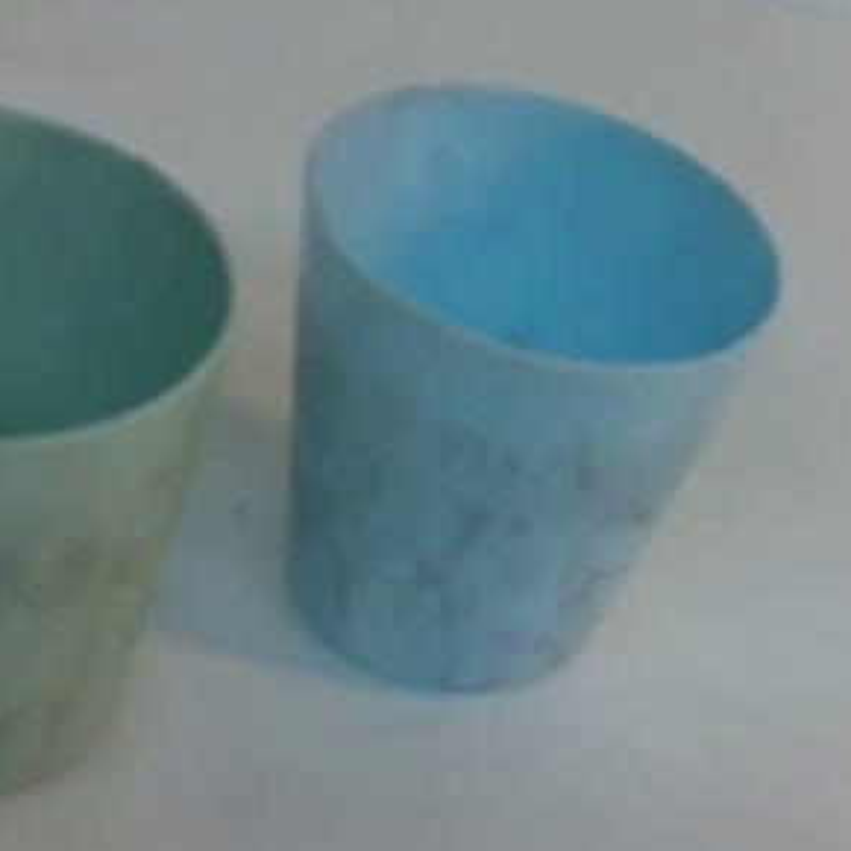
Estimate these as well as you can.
Operator: Hey, how wide's the blue cup at <517, 380>? Roughly is fine.
Robot: About 7 centimetres.
Operator: I'd like the real length of the blue cup at <517, 380>, please. Roughly is fine.
Robot: I'd say 11 centimetres.
Operator: Could you estimate how far the blue cup at <517, 380> is from the camera? Roughly is fine.
Robot: 26 centimetres.
